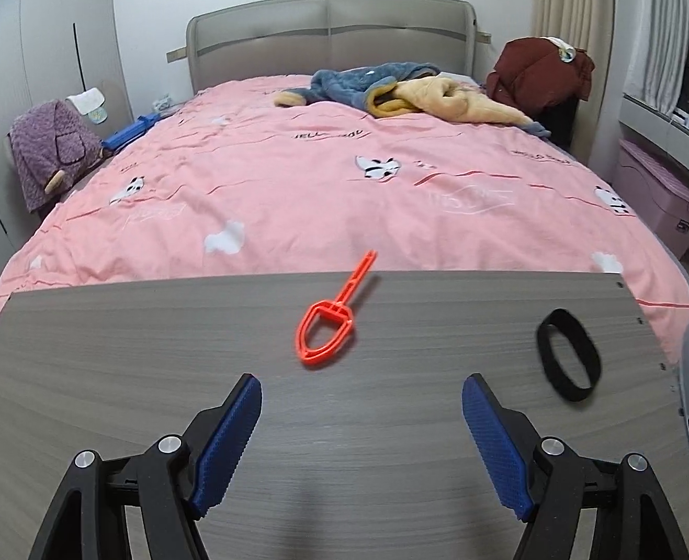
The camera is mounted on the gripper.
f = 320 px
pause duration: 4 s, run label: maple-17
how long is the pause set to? 4 s
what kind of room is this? It looks like a bedroom.
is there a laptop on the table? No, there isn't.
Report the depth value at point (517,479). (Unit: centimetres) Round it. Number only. 6
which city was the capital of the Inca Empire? Cusco was the capital of the Inca Empire.
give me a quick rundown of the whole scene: Two dark gripper fingers with blue pads reach over a grey wood-grain tabletop holding a red plastic loop with a handle and a black ring-shaped band. Behind it is a bed with a pink patterned cover and some blue and yellowish fabric piled near the headboard. Clothing hangs on either side of the bed.
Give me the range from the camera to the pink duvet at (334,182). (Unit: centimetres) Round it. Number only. 50
